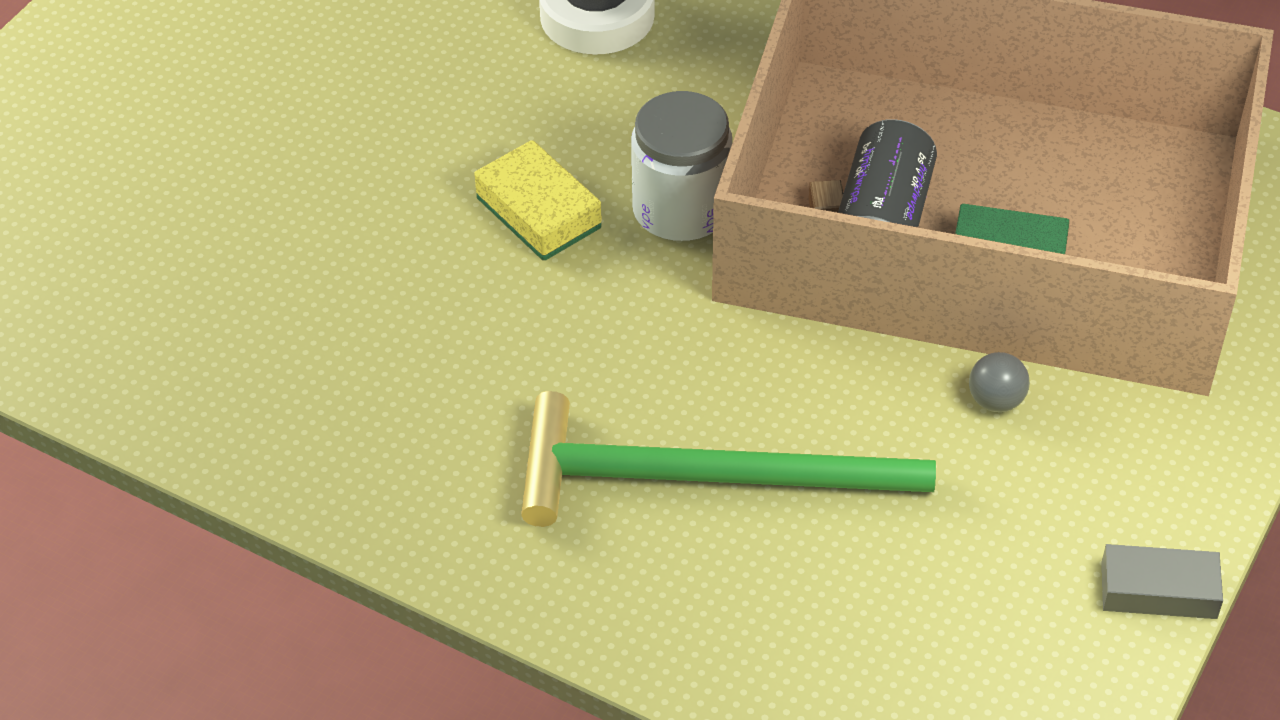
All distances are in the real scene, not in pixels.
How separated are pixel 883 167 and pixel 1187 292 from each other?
0.909 feet

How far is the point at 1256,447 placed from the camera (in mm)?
1818

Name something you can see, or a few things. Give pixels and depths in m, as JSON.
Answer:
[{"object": "sponge", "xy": [538, 200], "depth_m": 1.950}, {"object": "jar", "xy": [678, 163], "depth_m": 1.891}]

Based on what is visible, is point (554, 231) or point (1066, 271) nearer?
point (1066, 271)

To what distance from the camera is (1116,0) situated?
3.514 metres

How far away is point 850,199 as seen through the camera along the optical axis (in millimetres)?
1904

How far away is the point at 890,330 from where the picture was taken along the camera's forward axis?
6.201 ft

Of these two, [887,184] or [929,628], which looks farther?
[887,184]

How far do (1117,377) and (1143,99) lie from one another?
0.294 m

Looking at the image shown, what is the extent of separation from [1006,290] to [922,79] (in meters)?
0.321

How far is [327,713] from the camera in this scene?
273.5cm

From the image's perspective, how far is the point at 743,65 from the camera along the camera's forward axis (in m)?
2.099

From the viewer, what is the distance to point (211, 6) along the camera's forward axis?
2157mm

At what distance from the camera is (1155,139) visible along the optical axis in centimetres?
203.0

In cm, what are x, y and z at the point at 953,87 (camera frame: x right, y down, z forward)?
(27.5, -23.9, 207.2)

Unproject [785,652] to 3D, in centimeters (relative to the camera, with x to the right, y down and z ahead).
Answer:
(10.5, 21.0, 170.2)

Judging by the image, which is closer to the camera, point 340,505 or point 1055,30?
point 340,505

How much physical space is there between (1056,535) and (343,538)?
53.3 cm
